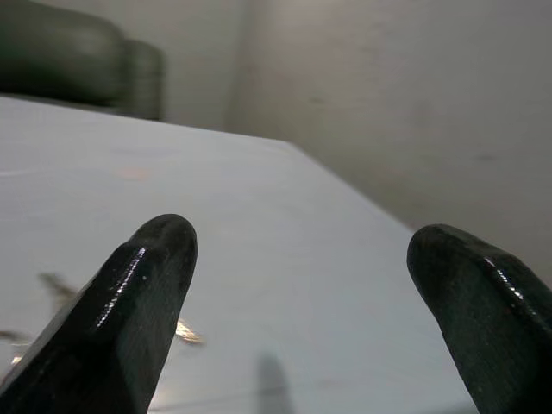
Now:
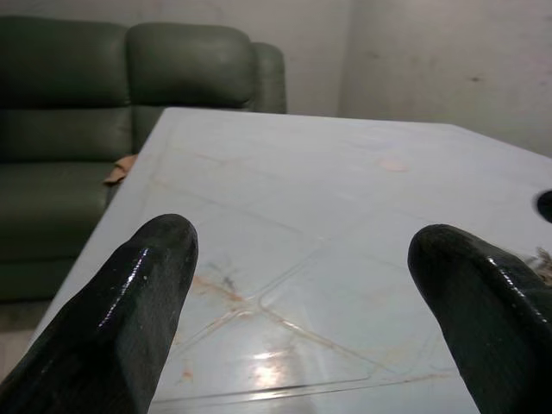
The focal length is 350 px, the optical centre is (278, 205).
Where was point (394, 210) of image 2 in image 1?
[87, 226]
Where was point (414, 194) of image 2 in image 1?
[143, 210]
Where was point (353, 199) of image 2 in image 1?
[47, 210]
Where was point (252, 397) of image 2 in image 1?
out of view
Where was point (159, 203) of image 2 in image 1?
out of view
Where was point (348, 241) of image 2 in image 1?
out of view
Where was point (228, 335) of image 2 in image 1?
out of view
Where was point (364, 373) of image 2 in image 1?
out of view
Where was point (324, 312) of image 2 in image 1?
out of view
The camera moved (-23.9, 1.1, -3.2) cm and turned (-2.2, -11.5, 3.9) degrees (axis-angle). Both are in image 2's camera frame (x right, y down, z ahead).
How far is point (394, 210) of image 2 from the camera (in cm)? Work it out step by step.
In image 1: (87, 226)
Lens distortion: small
With the camera's turn undone = (87, 226) rotated by (2.2, 11.5, -3.9) degrees = (172, 221)
Parallax in x = 172 - 394 = -222 px
Pixels from centre = 172 - 278 = -106 px
Depth = (focal length × move right - pixels from centre × move ahead) / parallax = (350 × (-23.9) - (-106) × (-3.2)) / (-222) = (-8365 - 339.2) / (-222) = -8704.2 / (-222) = 39.2 cm
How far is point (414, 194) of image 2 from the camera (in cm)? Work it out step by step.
In image 1: (143, 210)
Lens distortion: small
With the camera's turn undone = (143, 210) rotated by (2.2, 11.5, -3.9) degrees = (219, 203)
Parallax in x = 219 - 414 = -195 px
Pixels from centre = 219 - 278 = -59 px
Depth = (focal length × move right - pixels from centre × move ahead) / parallax = (350 × (-23.9) - (-59) × (-3.2)) / (-195) = (-8365 - 188.8) / (-195) = -8553.8 / (-195) = 43.9 cm
